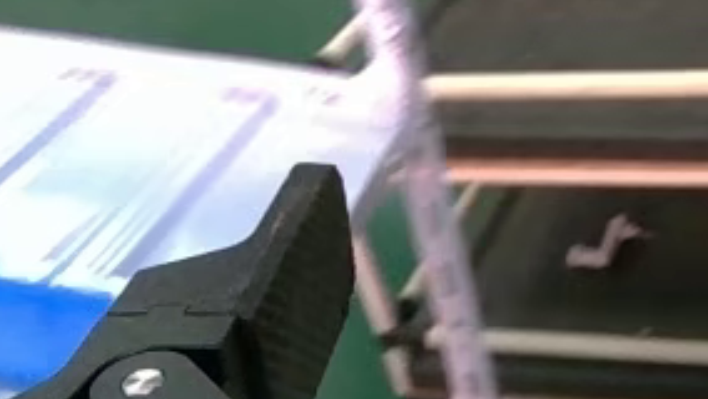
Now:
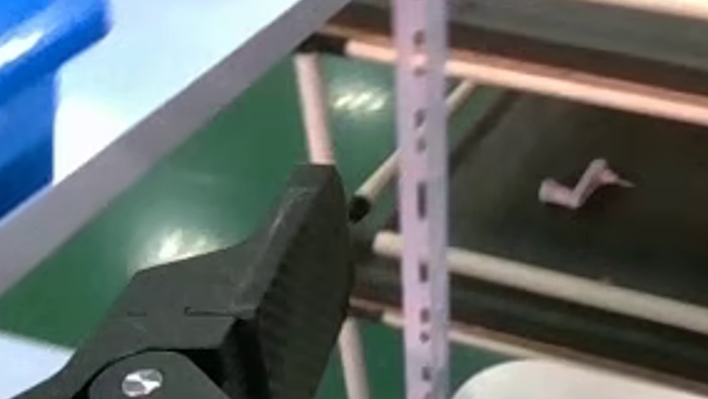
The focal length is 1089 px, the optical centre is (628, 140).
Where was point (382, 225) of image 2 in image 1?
[428, 322]
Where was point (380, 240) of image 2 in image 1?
[429, 336]
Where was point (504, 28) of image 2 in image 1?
[504, 133]
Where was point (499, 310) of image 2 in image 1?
[546, 377]
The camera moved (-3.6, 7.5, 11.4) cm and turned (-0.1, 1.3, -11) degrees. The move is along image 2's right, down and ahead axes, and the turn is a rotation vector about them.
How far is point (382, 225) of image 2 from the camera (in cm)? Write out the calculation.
Match in image 1: (428, 322)
Lens distortion: small
Corrected for the turn = (428, 322) rotated by (0.1, -1.3, 11) degrees = (371, 277)
Disparity in y = 277 - 225 = 52 px
Pixels from centre = 277 - 140 = 137 px
Depth = (focal length × move down - pixels from centre × move ahead) / disparity = (1089 × 7.5 - 137 × 11.4) / 52 = (8167.5 - 1561.8) / 52 = 6605.7 / 52 = 127.0 cm
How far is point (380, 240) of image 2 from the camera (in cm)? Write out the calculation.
Match in image 1: (429, 336)
Lens distortion: small
Corrected for the turn = (429, 336) rotated by (0.1, -1.3, 11) degrees = (370, 291)
Disparity in y = 291 - 240 = 51 px
Pixels from centre = 291 - 140 = 151 px
Depth = (focal length × move down - pixels from centre × move ahead) / disparity = (1089 × 7.5 - 151 × 11.4) / 51 = (8167.5 - 1721.4) / 51 = 6446.1 / 51 = 126.4 cm
